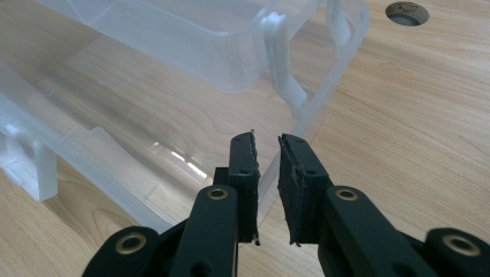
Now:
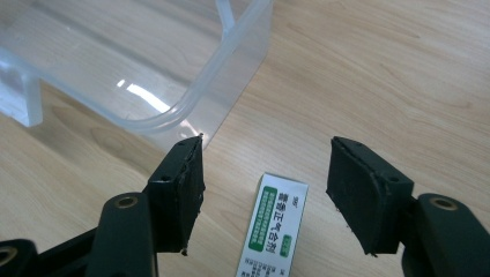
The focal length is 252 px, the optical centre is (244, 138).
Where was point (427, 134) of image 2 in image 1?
out of view
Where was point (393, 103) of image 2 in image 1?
out of view
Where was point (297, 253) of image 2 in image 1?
out of view
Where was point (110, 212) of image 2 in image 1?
on the gripper
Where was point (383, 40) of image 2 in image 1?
[455, 107]
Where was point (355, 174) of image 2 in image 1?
on the gripper
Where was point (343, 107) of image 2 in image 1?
[420, 193]
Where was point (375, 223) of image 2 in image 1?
on the gripper
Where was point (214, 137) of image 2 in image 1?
hidden
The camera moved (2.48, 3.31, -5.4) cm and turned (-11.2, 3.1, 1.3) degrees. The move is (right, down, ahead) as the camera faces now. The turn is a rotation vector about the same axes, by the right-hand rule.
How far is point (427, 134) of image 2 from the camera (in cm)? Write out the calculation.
Match in image 1: out of view, so can't triangulate
Estimated depth ≈ 25.2 cm
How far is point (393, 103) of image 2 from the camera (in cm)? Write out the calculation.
Match in image 1: out of view, so can't triangulate
Estimated depth ≈ 26.5 cm
